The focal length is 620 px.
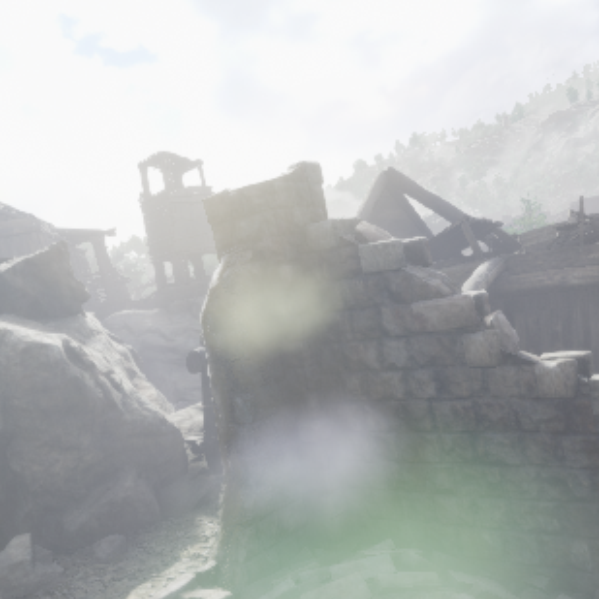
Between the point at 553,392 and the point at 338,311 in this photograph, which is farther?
the point at 338,311

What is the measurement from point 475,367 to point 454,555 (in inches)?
99.5

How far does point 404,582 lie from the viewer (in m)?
6.47

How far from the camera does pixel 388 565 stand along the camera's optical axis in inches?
270

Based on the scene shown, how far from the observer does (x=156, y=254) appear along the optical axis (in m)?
41.3

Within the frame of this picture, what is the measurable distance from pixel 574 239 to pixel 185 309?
23461 mm

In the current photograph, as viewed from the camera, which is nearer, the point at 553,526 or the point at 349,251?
the point at 553,526

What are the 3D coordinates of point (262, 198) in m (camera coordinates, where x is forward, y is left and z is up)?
(8.55, 0.50, 1.30)

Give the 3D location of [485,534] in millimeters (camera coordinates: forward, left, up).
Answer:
(7457, -2318, -2941)

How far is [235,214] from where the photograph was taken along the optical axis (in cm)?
890

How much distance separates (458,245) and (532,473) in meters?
8.95

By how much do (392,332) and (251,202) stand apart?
2.64 m

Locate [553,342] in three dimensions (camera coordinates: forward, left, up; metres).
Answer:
(12.62, -5.13, -0.93)

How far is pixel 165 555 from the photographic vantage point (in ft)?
37.5

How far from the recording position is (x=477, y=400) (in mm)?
7365

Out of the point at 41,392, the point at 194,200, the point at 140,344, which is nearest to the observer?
the point at 41,392

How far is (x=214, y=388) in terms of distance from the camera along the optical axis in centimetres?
809

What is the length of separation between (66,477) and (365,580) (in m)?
8.16

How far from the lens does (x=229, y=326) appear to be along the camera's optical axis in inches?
320

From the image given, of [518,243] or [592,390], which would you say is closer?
[592,390]

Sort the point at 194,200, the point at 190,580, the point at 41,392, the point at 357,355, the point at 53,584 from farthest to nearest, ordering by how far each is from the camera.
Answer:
the point at 194,200, the point at 41,392, the point at 53,584, the point at 357,355, the point at 190,580

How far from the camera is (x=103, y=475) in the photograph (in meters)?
13.2

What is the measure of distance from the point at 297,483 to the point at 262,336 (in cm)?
212
